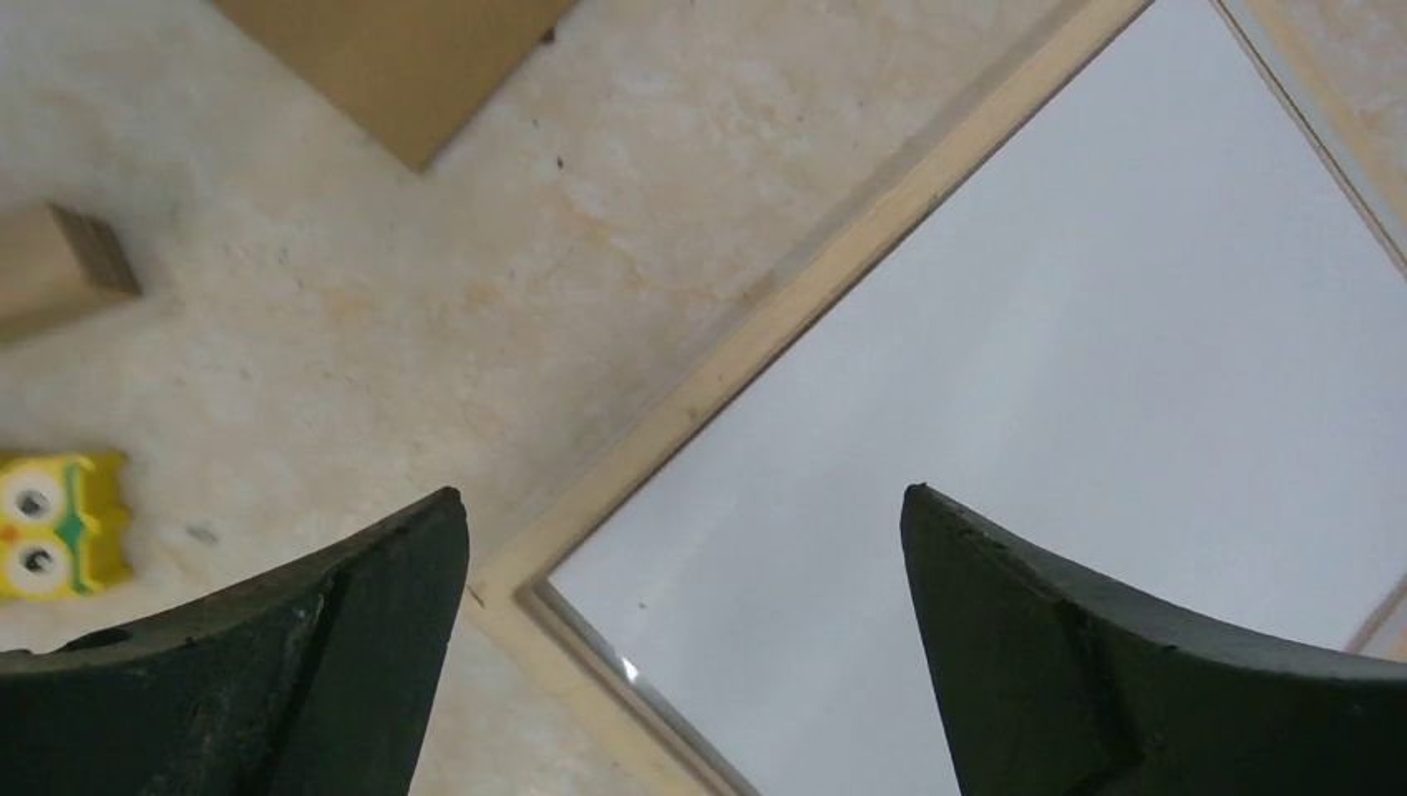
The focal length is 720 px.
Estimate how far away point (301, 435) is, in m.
0.266
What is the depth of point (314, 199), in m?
0.267
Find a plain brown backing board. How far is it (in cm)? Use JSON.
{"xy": [407, 62], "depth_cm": 26.9}
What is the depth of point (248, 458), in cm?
26.3
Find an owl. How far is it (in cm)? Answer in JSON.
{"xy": [65, 514], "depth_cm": 23.6}
